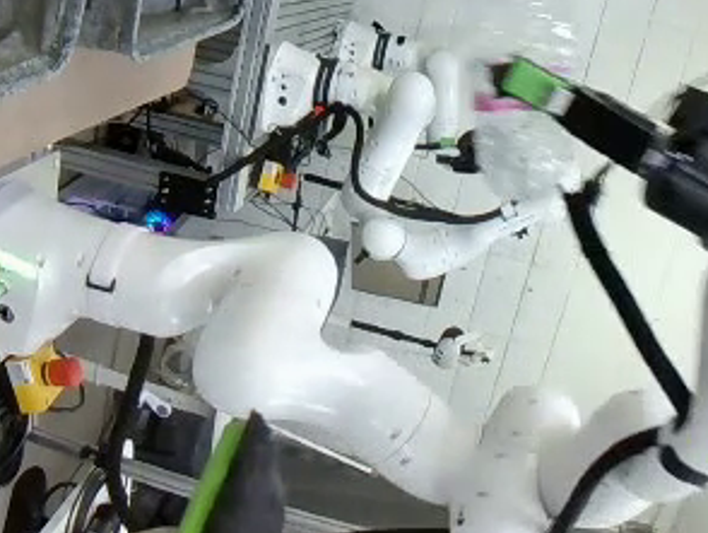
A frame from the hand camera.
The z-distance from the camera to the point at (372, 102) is 2.048 m.
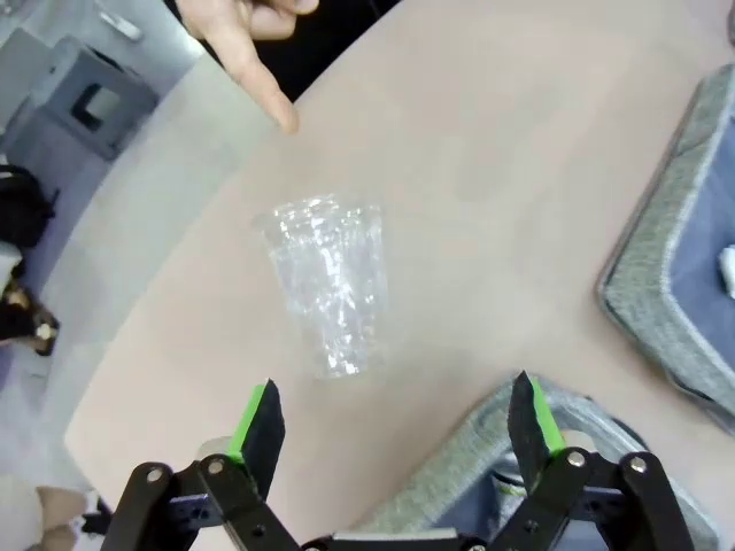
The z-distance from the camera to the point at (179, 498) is 0.087 m.
